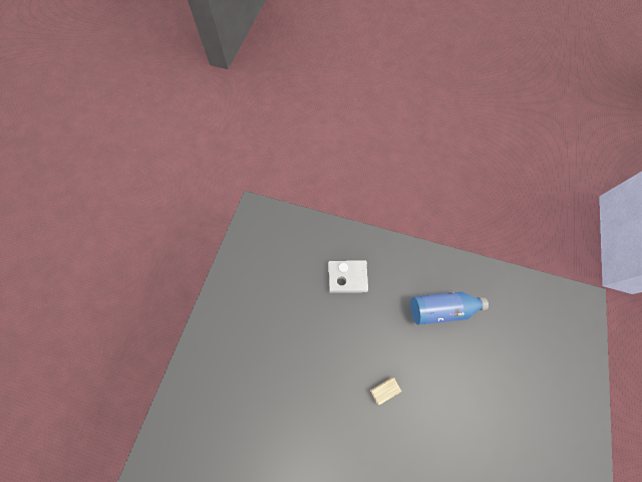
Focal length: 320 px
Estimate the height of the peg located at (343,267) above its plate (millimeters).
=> 11 mm
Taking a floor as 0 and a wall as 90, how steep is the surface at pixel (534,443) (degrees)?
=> 0°
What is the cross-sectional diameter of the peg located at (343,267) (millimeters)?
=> 22 mm
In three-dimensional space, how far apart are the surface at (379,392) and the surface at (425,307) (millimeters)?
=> 206 mm
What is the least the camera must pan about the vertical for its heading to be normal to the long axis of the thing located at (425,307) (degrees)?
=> 6°
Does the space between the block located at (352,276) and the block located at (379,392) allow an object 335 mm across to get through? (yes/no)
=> No
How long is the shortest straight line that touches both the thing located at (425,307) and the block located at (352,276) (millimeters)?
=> 103 mm
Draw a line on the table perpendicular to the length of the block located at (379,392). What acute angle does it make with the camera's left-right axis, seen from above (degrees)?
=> 59°
